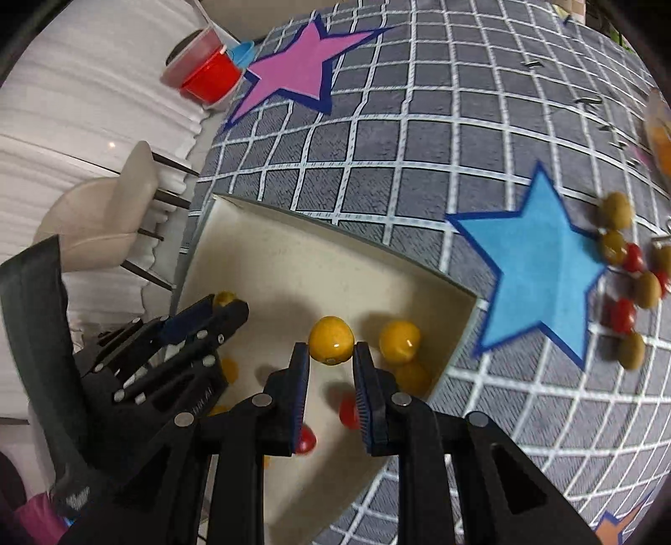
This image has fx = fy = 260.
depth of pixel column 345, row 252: 0.173 m.
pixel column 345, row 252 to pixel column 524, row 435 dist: 0.177 m.
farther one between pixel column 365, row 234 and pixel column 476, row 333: Pixel column 365, row 234.
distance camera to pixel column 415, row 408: 0.067 m.
